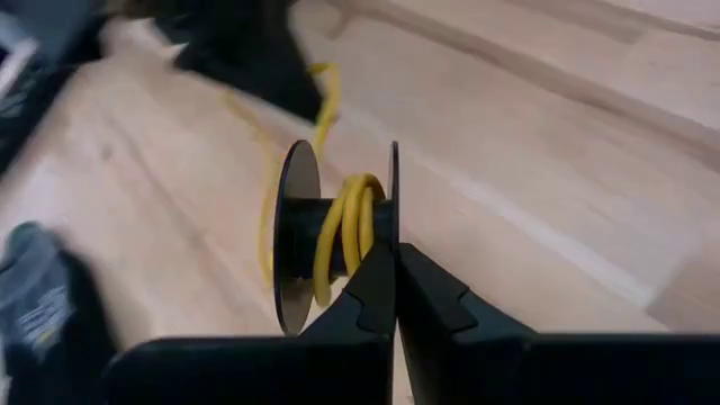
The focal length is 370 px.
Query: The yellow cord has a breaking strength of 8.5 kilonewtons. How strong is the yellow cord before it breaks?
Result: The yellow cord has a breaking strength of 8.5 kilonewtons.
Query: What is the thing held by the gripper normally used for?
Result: Winding and storing cord or cable
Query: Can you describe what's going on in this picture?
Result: A dark gripper holds a black spool partly wound with yellow cord above a light wooden surface, with blurry dark objects off to the left.
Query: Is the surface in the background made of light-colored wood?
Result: Yes, it looks like light wood.
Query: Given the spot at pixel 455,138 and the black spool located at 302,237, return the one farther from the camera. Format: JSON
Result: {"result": "spot at pixel 455,138"}
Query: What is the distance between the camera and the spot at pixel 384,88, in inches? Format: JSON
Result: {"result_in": 9.8}
